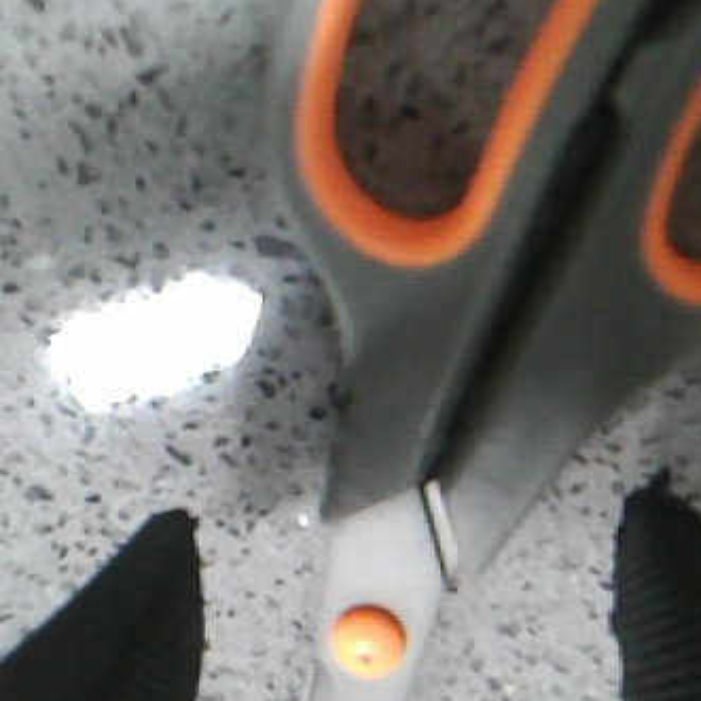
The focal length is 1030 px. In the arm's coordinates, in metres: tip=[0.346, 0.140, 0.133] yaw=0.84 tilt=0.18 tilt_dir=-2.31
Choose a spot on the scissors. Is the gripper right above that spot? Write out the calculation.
Scissors: at (507, 318)
Going straight down, the gripper lands at: (438, 510)
Gap right in the image ~ 0.008 m
Gap up in the image ~ 0.026 m
Image right, in the arm's axes = (cos(yaw), sin(yaw)) = (cos(0.84), sin(0.84)) = (0.667, 0.745)
Image up, in the arm's axes = (-sin(yaw), cos(yaw)) = (-0.745, 0.667)
Move = gap right * image right + gap up * image up = 0.008 * (0.667, 0.745) + 0.026 * (-0.745, 0.667) = (-0.014, 0.023) m
Target = tip + move = (0.346, 0.140) + (-0.014, 0.023) = (0.332, 0.163) m
Distance to move = sqrt((-0.014)**2 + 0.023**2) = 0.027 m
Lined up (within 0.02 m)? 0.027 >= 0.02, so no
